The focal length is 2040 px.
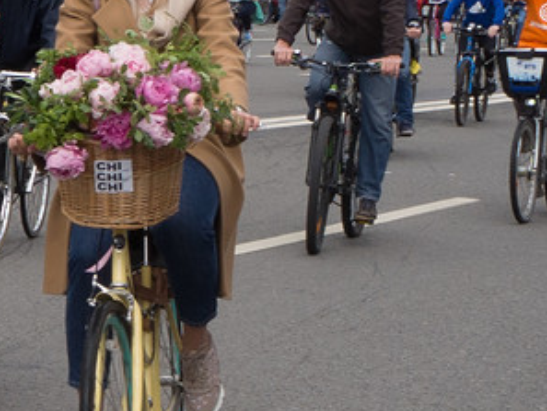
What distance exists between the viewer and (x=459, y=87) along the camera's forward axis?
69.1ft

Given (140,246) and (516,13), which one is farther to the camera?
(516,13)

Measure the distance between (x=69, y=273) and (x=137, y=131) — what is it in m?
0.67

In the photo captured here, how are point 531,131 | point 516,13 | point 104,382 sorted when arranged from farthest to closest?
point 516,13 > point 531,131 > point 104,382

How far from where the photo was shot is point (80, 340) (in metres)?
5.30

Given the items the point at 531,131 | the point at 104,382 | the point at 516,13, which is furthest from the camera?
the point at 516,13

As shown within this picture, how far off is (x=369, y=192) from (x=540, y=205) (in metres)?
2.77

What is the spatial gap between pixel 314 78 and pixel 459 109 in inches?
380

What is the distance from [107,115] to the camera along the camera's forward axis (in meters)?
4.69

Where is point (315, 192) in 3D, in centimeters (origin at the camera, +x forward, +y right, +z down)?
(1102, 23, -7)

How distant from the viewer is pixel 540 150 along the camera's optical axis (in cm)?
1313

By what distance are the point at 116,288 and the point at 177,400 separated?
0.65m

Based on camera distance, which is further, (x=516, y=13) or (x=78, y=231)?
(x=516, y=13)

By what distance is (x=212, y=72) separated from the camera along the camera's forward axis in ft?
16.4

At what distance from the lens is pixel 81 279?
5.20m

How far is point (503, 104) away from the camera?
81.5ft

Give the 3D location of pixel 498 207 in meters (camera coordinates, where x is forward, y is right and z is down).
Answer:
(13.70, 1.51, 0.01)

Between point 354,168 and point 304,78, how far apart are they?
1582 cm

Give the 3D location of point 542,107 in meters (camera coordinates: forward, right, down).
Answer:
(13.13, 1.74, -0.63)

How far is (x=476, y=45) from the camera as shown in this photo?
2272 cm

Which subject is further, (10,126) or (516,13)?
(516,13)

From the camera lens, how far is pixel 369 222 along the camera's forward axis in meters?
11.6

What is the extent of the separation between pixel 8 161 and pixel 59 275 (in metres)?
5.68
